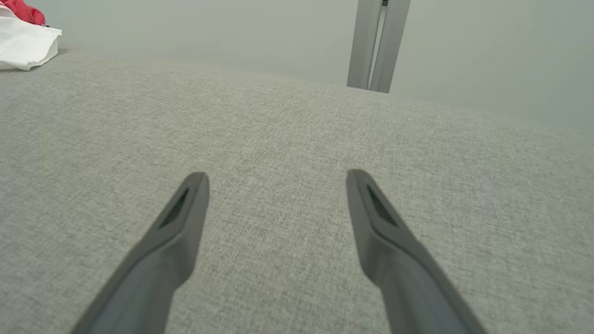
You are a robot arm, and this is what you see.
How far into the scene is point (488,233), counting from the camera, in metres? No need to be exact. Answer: around 0.16 metres
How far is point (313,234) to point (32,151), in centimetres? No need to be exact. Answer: around 17 centimetres
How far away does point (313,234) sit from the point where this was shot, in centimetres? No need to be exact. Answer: around 15 centimetres
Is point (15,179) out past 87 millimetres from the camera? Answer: yes
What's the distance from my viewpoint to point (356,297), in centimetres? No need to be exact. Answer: around 13 centimetres
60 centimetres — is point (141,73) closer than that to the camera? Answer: yes
